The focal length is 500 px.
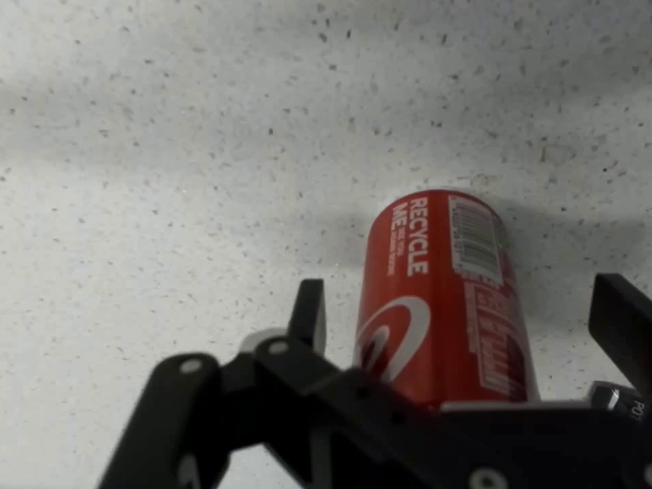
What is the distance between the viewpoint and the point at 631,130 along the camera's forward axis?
16.3 cm

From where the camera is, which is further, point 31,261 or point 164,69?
point 31,261

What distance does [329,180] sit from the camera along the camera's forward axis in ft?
0.64

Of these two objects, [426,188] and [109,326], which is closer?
[426,188]

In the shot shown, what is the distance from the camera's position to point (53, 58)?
7.02 inches

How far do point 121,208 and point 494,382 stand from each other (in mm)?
169

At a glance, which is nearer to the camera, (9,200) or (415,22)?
(415,22)

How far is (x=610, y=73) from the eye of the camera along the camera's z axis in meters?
0.15

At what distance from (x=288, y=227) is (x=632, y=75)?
0.454ft

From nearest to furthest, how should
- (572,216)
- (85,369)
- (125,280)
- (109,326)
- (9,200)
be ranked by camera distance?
(572,216), (9,200), (125,280), (109,326), (85,369)

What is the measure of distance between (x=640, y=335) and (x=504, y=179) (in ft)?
0.25

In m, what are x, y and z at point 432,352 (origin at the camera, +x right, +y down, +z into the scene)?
(0.029, 0.030, 0.134)

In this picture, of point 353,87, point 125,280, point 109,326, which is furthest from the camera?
point 109,326

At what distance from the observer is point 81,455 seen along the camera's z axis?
39.2 centimetres

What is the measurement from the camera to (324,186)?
0.20 metres

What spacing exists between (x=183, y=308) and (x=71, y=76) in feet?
0.40

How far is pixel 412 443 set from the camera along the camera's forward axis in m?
0.08

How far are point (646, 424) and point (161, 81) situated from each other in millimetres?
172

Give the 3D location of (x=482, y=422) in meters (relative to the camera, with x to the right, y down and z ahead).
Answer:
(0.029, 0.033, 0.090)

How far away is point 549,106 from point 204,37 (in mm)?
117

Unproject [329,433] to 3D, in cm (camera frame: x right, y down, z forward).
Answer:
(0.1, 3.5, 9.2)

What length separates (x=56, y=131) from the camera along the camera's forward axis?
19.9 centimetres

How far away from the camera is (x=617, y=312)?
13.7 centimetres
